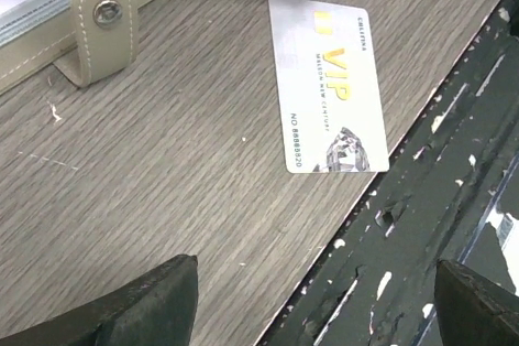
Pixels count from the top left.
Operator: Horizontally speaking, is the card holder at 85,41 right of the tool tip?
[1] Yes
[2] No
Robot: 2
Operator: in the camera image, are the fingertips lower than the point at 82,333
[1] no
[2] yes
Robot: 1
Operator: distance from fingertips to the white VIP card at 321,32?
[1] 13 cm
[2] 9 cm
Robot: 1
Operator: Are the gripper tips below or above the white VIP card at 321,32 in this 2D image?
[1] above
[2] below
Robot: 2
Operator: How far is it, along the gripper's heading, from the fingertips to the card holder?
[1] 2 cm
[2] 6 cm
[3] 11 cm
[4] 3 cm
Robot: 2
